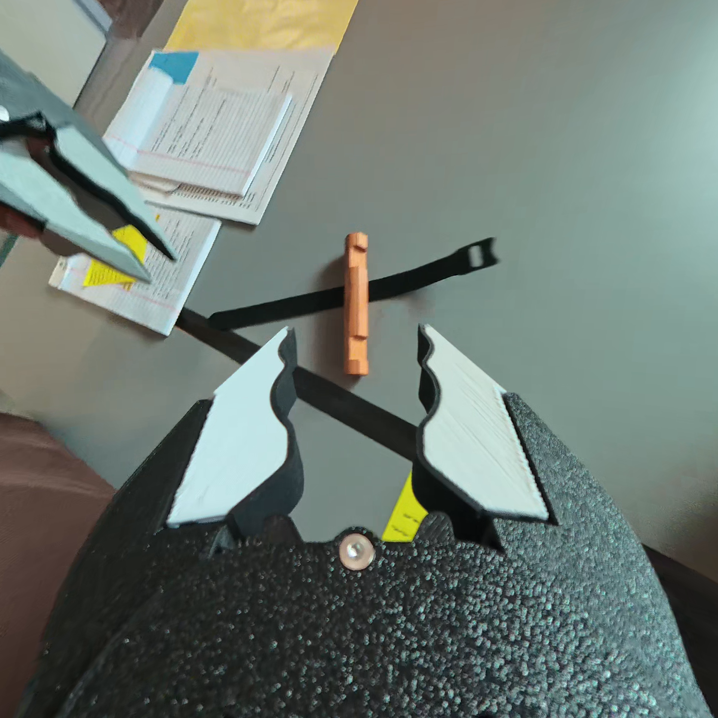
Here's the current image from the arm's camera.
Query: Point (661, 528) closer than point (271, 288)? (Y/N)
Result: Y.
Query: Point (484, 57) is how far from the camera? Tell me briefly.
Result: It's about 27.7 centimetres away.
Query: Of point (580, 113) and point (441, 437), which one is farther from the camera? Tell me briefly.
Result: Point (580, 113) is further away.
